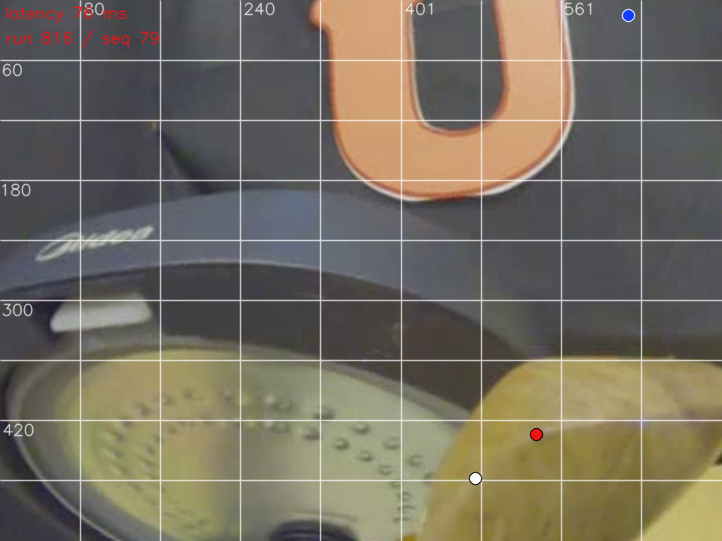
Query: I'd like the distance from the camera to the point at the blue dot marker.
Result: 53.7 centimetres
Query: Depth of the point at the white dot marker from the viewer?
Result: 7.5 centimetres
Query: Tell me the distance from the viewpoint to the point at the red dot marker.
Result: 7.2 centimetres
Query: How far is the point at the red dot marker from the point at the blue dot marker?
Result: 61.5 centimetres
